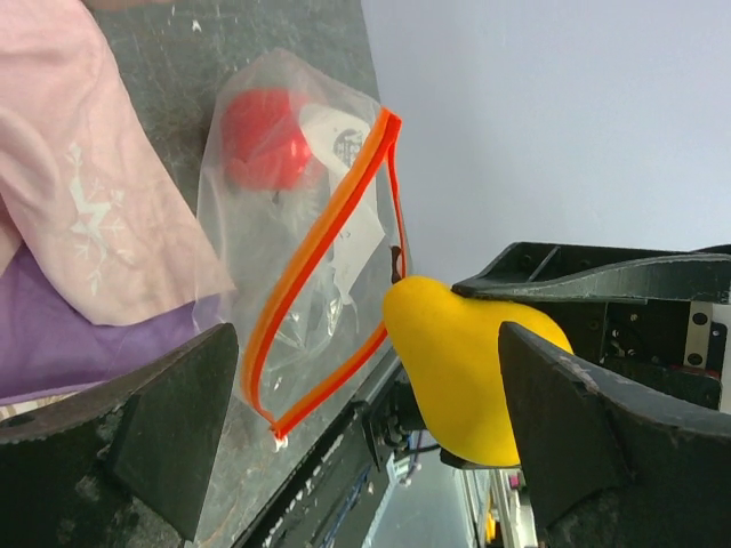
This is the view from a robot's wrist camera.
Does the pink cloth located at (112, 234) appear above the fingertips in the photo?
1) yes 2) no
1) yes
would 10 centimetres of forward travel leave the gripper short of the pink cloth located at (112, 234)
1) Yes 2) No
2) No
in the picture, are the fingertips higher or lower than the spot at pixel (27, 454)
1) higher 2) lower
1) higher
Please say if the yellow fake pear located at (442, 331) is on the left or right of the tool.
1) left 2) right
2) right
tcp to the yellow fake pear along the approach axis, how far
1.4 centimetres
